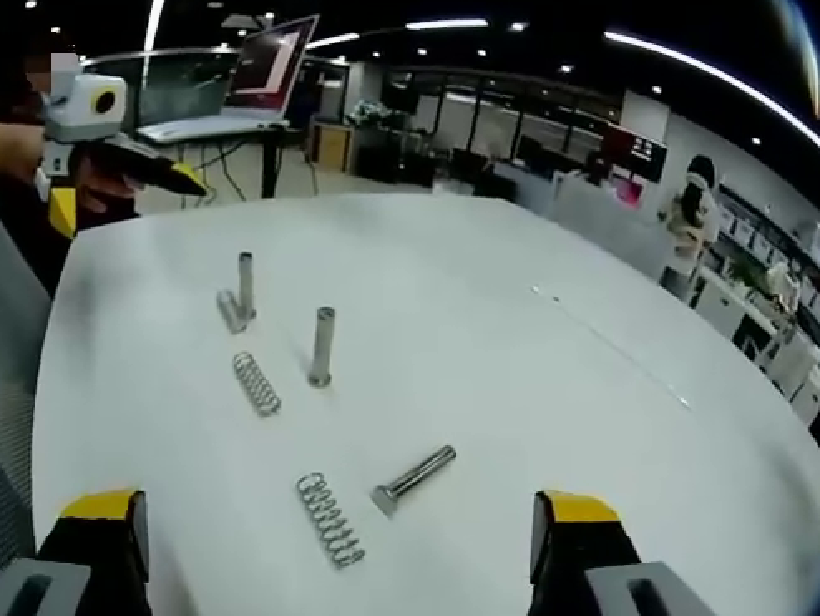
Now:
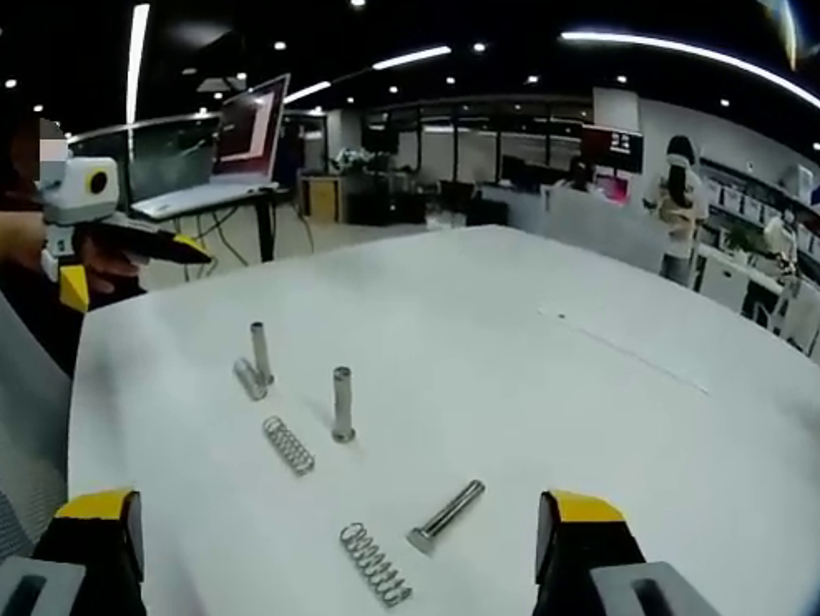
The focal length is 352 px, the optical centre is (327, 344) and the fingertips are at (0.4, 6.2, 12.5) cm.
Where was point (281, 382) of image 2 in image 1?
[262, 318]
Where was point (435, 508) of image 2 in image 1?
[404, 468]
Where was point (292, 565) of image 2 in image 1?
[245, 509]
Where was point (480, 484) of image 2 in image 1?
[452, 449]
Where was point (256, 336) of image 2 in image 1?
[244, 268]
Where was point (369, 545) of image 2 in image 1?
[326, 498]
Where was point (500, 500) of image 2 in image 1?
[470, 471]
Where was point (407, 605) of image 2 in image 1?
[358, 567]
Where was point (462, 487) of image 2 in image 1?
[433, 451]
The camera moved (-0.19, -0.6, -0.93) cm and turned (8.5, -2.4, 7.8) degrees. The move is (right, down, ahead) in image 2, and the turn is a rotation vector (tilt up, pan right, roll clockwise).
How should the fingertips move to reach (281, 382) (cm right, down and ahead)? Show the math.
In image 1: (262, 318)
Lens distortion: small
Without the rotation = (262, 318) rotated by (-8.5, 2.4, -7.8) degrees = (278, 378)
Parallax in y = 378 - 382 = -4 px, too small to triangulate
Depth ≈ 32.1 cm
Right of the camera = (x - centre x) · depth / focal length = (281 - 327) · 32.1 / 352 = -4.2 cm
Down from the camera = (y - centre y) · depth / focal length = (382 - 344) · 32.1 / 352 = 3.5 cm
From the fingertips = (right, down, depth) - fingertips = (-4.2, 3.5, 32.1) - (0.4, 6.2, 12.5) = (-4.6, -2.7, 19.6) cm
If I closed now, would that point be between the fingertips? no
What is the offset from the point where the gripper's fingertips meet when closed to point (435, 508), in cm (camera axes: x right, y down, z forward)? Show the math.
In image 1: (404, 468)
Lens distortion: too large to triangulate
Depth ≈ 19.1 cm
Right of the camera ≈ 6.6 cm
Down from the camera ≈ 10.0 cm
From the fingertips = (right, down, depth) - fingertips = (6.6, 10.0, 19.1) - (0.4, 6.2, 12.5) = (6.2, 3.8, 6.6) cm
If I closed now, would that point be between the fingertips? no
